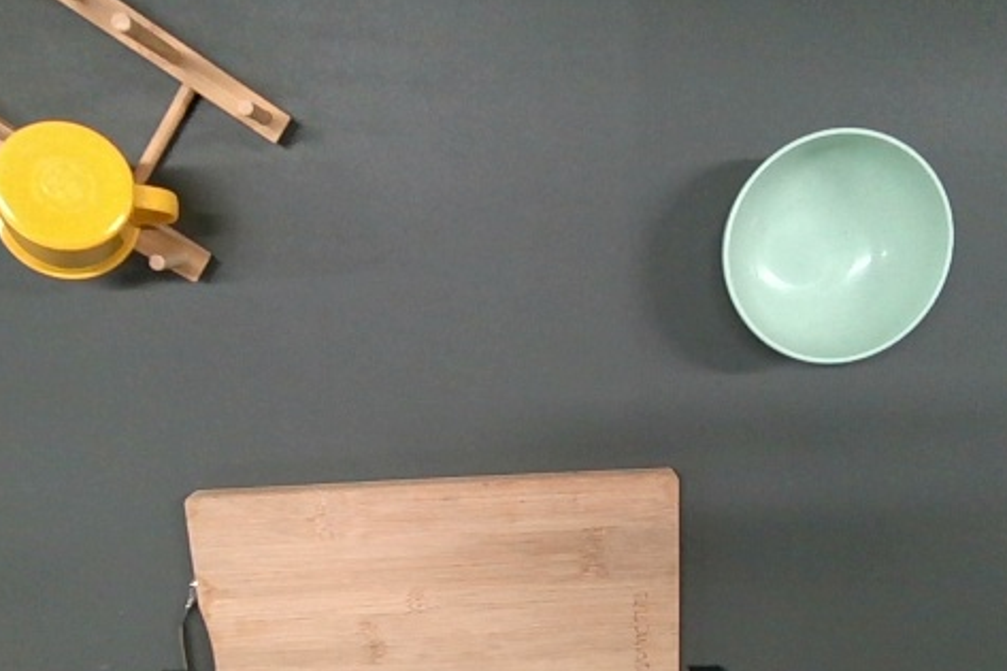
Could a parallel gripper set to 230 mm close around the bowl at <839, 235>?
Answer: yep
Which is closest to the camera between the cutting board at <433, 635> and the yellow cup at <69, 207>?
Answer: yellow cup
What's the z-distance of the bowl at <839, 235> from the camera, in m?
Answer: 0.521
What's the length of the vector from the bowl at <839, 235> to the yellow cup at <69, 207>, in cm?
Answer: 44.8
